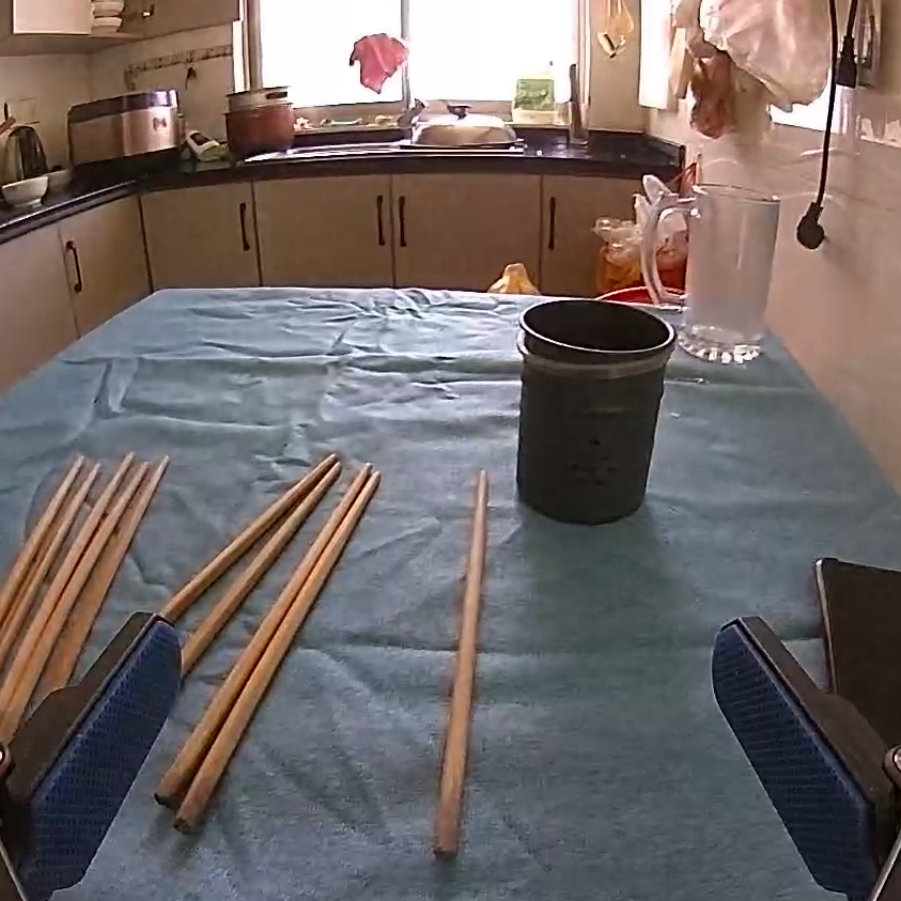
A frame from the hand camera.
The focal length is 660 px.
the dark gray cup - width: 69 millimetres.
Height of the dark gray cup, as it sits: 97 millimetres.
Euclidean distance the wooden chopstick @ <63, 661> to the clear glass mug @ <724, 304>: 550 millimetres.
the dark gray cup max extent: 124 millimetres.
